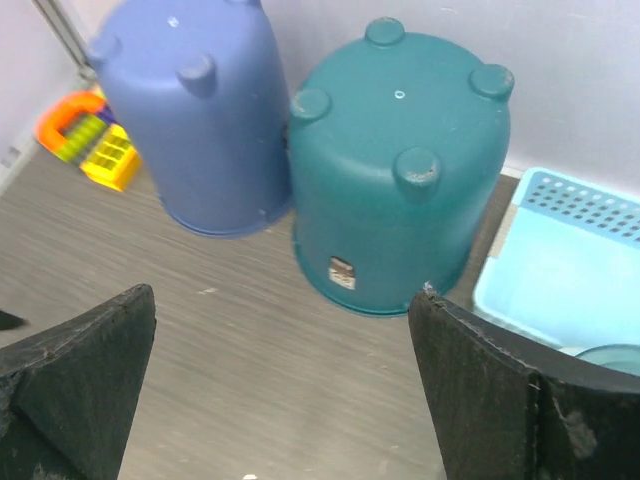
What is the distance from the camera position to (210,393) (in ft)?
1.754

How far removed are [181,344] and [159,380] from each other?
5.3cm

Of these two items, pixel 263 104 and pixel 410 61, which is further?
pixel 263 104

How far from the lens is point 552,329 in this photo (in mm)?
551

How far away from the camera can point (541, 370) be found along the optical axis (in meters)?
0.080

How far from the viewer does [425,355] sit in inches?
5.25

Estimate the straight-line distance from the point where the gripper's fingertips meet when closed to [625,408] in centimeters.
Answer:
10.5

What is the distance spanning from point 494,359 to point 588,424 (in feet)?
0.089

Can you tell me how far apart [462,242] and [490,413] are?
40.6 centimetres

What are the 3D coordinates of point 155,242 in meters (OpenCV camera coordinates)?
(-0.248, 0.004, 0.634)

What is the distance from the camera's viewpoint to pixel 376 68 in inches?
15.52

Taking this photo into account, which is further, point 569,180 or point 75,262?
point 75,262

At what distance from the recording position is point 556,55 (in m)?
0.500

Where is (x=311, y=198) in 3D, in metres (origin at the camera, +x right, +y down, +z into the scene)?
(-0.009, -0.039, 0.414)

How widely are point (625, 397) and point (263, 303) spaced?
1.784ft

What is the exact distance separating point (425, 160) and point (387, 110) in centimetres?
6.3

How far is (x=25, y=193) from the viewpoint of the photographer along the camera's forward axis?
0.688 meters

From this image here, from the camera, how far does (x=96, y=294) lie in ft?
1.976

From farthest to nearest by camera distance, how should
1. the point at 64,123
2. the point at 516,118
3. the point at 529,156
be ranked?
the point at 64,123 > the point at 529,156 > the point at 516,118

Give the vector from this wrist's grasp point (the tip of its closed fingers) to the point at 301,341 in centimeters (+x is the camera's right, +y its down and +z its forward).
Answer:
(-1.1, 11.2, 41.0)

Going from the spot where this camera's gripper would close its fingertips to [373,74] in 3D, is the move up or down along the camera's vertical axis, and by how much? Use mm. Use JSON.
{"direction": "up", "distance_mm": 168}

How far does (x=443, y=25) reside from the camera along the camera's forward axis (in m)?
0.519

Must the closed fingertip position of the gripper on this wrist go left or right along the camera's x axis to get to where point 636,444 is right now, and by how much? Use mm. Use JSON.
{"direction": "right", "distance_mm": 54}

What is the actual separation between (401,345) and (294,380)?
0.465ft

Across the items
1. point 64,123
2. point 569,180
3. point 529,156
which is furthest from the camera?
point 64,123

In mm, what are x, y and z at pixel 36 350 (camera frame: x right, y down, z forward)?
(-59, 23, 85)
